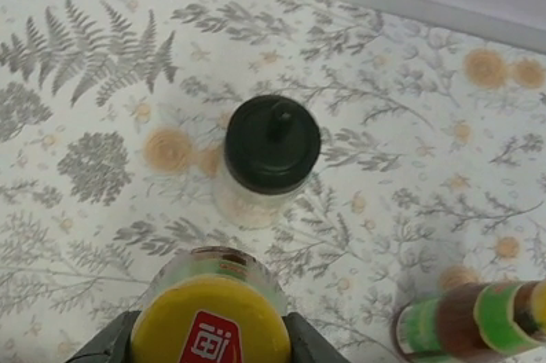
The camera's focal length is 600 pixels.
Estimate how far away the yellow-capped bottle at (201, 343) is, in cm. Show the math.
Real span ≈ 3.1 cm
Opposite edges: (129, 343), (289, 343)
Span in the image = 289 − 129 = 160 px
Depth = focal length × real span / span in the image = 600 × 3.1 / 160 = 11.6 cm
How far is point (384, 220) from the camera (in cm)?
48.9
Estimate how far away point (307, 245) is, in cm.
47.9
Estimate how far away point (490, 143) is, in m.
0.510
